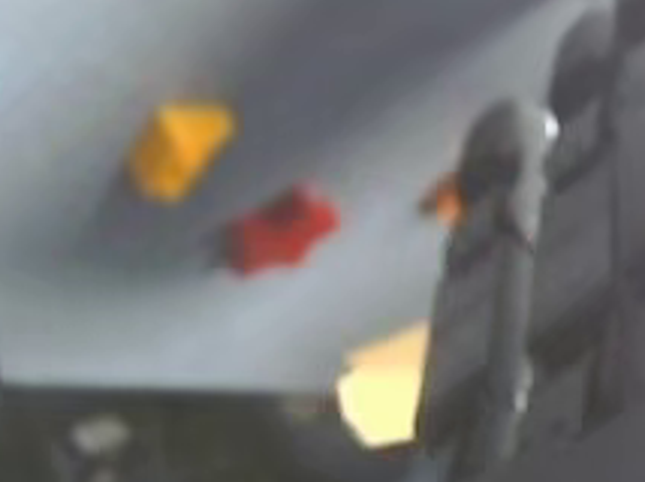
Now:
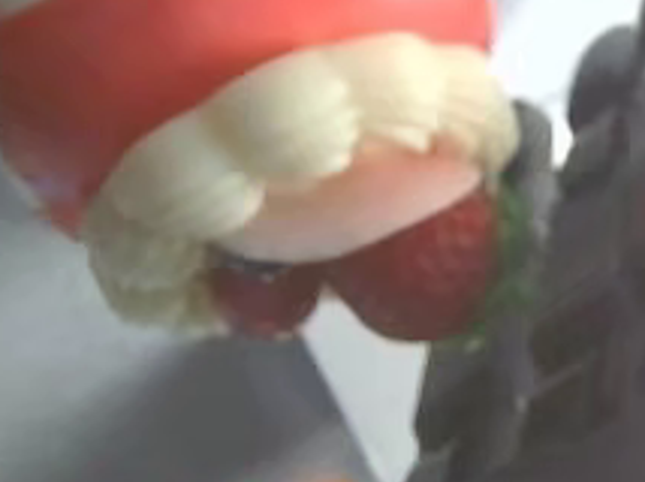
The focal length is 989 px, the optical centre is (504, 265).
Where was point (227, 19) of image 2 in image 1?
out of view
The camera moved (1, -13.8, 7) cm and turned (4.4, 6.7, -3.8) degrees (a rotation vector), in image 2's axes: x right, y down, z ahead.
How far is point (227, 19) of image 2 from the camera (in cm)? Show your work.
Same point in image 1: out of view, so can't triangulate
Estimated depth: about 10.1 cm
